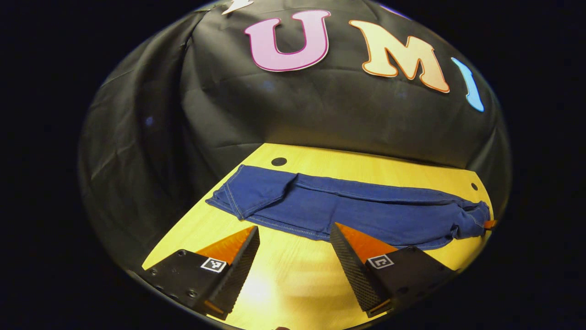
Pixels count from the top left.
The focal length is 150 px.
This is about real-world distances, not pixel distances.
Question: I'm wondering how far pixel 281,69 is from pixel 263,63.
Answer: 74 millimetres

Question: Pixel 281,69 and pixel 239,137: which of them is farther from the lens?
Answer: pixel 239,137

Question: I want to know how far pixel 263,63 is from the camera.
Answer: 380 millimetres

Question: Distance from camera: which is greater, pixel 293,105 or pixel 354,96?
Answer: pixel 293,105

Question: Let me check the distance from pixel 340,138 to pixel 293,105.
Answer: 211 millimetres

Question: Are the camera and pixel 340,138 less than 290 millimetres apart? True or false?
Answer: false

